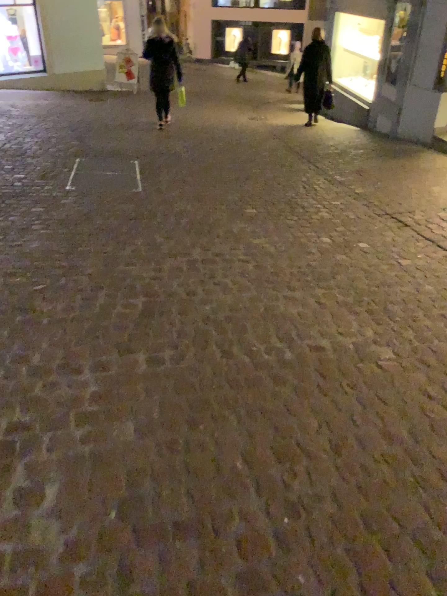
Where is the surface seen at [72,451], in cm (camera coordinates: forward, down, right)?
(163, 53, -50)

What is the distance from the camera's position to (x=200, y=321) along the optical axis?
8.04 ft

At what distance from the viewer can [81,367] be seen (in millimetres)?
2049

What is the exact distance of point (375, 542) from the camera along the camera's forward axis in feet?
4.58

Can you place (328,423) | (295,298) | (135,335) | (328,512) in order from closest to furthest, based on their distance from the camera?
(328,512), (328,423), (135,335), (295,298)

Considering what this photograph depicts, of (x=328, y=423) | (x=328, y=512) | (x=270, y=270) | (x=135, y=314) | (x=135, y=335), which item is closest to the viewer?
(x=328, y=512)

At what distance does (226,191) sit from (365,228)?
1344 millimetres

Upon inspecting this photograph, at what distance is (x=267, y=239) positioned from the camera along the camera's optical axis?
3502mm

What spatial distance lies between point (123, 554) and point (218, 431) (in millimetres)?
545

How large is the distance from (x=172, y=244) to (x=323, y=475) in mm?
2047

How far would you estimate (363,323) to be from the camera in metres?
2.53

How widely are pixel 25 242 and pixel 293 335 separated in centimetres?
191

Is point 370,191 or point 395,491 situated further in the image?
point 370,191

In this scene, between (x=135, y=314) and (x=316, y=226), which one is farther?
(x=316, y=226)

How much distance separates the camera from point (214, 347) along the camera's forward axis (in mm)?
2258

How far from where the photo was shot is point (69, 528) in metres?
1.38

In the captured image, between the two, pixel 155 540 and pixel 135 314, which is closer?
pixel 155 540

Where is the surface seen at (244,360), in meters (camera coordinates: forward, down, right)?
(2.17, 0.31, 0.10)

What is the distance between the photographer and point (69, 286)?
2684mm

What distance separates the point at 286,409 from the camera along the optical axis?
1.89 metres

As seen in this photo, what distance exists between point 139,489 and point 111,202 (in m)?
2.96

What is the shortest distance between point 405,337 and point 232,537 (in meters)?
1.45

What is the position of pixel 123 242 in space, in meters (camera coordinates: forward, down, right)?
(3.30, -0.33, -0.67)
